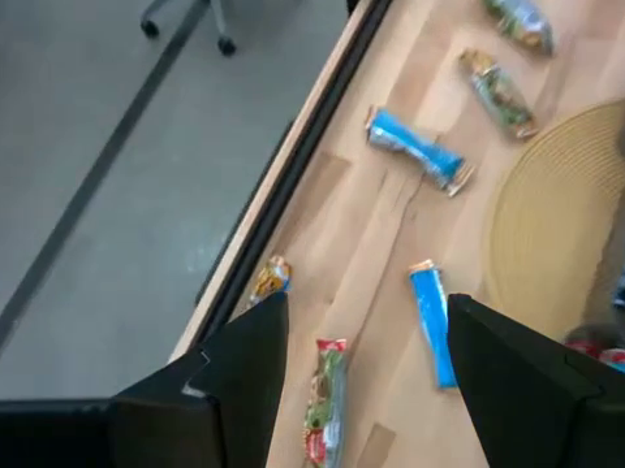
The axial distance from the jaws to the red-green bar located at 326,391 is 0.227m.
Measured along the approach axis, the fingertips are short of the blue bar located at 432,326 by 0.250m.
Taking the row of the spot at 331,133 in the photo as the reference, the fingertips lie below it.
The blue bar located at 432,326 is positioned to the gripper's right.
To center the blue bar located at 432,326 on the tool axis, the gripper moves 0.087m to the right and 0.160m down.
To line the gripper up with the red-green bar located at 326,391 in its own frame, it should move 0.014m to the left and 0.216m down.
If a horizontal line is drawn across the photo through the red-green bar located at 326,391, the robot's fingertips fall above it.
